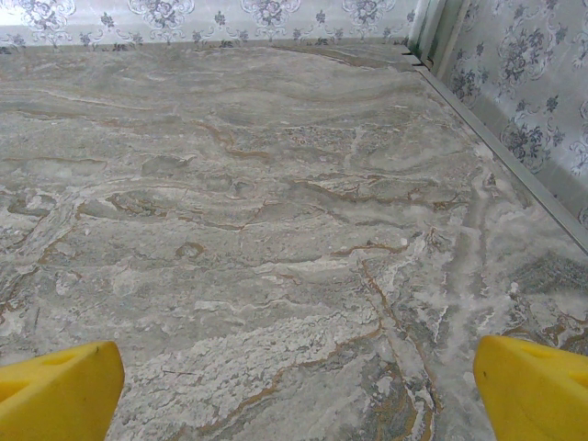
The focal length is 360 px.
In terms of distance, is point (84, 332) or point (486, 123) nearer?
point (84, 332)

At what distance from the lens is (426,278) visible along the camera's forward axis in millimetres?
197

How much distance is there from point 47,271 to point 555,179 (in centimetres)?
39.6

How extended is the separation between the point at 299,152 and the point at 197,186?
0.258ft

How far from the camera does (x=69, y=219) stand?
0.684 feet

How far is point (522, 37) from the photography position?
1.120 ft

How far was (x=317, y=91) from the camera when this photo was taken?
1.071ft

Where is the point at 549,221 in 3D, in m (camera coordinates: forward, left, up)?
(0.233, -0.167, -0.001)

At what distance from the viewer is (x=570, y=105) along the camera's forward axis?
11.98 inches

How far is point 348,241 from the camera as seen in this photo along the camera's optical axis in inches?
8.32

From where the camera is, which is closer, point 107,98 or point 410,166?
point 410,166

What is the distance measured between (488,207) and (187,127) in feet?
0.74

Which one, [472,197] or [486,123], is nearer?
[472,197]

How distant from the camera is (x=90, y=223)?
20.7cm

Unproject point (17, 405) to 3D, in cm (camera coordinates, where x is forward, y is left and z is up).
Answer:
(6.3, 4.9, -3.3)

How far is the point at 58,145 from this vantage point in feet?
0.83

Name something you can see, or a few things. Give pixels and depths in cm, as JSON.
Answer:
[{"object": "papered wall", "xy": [230, 14], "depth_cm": 39.3}]

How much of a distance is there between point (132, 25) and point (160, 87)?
12.4 centimetres
